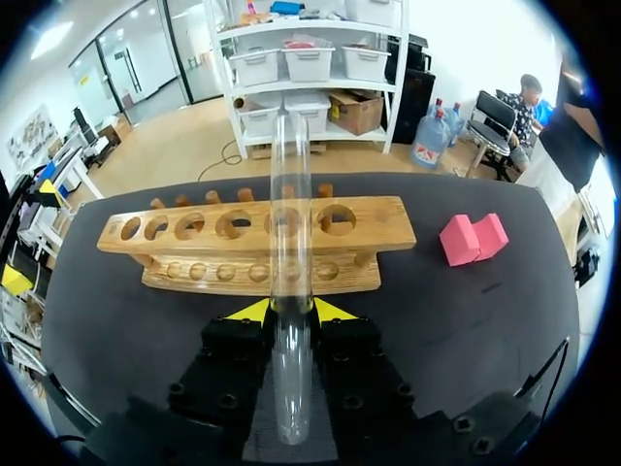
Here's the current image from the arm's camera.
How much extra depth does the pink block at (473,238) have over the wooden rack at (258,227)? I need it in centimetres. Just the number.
3.6

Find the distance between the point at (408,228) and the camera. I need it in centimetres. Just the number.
10.5

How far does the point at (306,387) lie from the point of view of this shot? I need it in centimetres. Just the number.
7.7

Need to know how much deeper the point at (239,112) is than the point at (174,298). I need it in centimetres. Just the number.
101.9

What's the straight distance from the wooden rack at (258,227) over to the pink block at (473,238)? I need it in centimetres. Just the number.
20.0

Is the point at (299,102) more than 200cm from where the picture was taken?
nope

